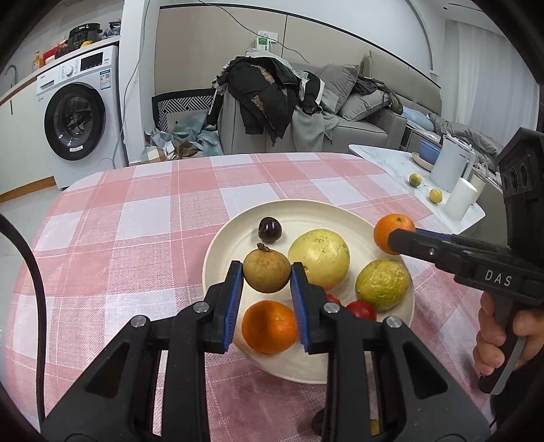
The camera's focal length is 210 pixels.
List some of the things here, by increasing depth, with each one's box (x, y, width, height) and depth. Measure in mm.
1. red cherry tomato: [346, 301, 31, 20]; 136 mm
2. yellow-green round fruit: [355, 259, 55, 52]; 141 mm
3. yellow-green round fruit: [288, 229, 62, 61]; 147 mm
4. dark cherry: [258, 217, 24, 25]; 209 mm
5. beige round plate: [203, 200, 211, 184]; 210 mm
6. yellow-green round fruit: [429, 189, 14, 15]; 518 mm
7. yellow-green round fruit: [409, 173, 14, 14]; 581 mm
8. beige round plate: [412, 152, 22, 20]; 788 mm
9. black jacket: [208, 57, 92, 86]; 836 mm
10. gray sofa: [219, 49, 223, 105]; 1323 mm

